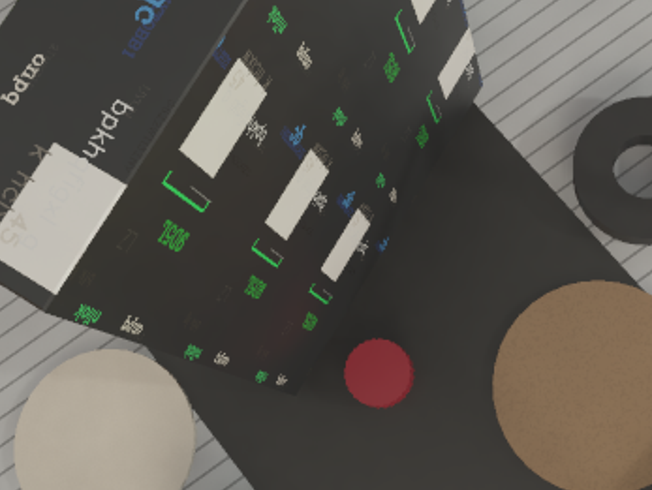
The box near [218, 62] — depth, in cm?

35.5 centimetres

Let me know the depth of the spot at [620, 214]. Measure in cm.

60.3 centimetres

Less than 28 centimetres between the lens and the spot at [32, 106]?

Nope

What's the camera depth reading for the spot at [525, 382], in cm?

61.2 centimetres

